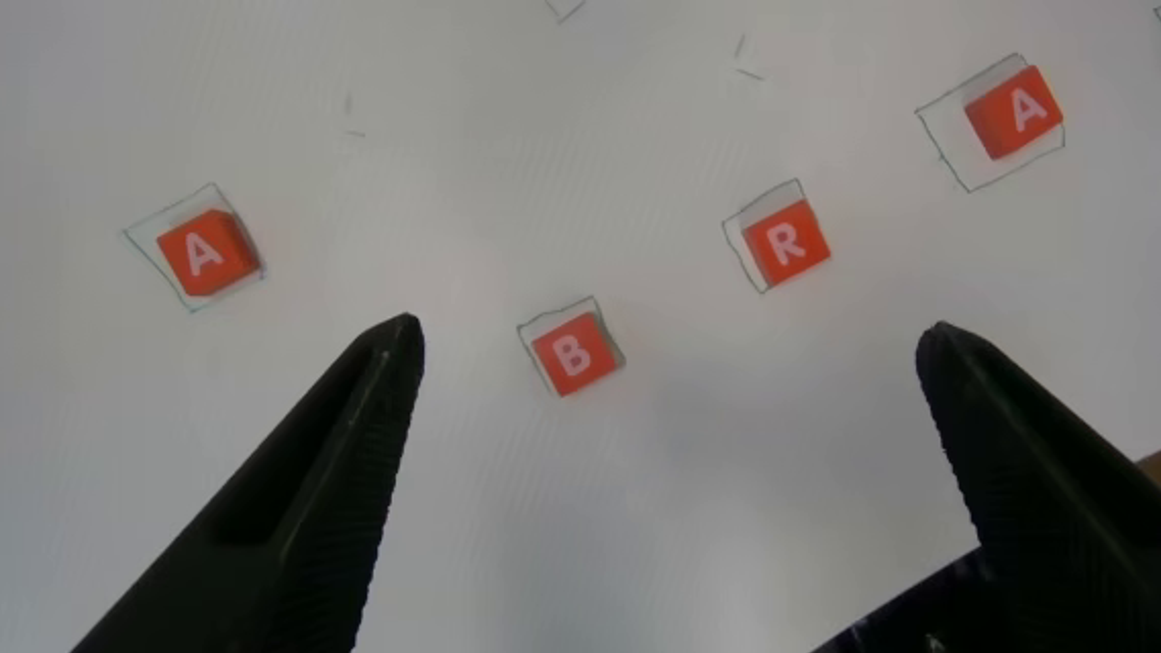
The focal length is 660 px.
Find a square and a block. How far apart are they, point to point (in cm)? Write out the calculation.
Square: at (978, 172), depth ~ 31.3 cm
Block: at (1015, 115), depth ~ 29.7 cm
Difference across the image ~ 2.3 cm
Depth difference = 31.3 - 29.7 = 1.6 cm
Straight-line distance = sqrt(difference across the image**2 + depth difference**2) = sqrt(2.3**2 + 1.6**2) = 2.8 cm
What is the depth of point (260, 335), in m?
0.31
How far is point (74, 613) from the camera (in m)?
0.32
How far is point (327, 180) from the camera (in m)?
0.31
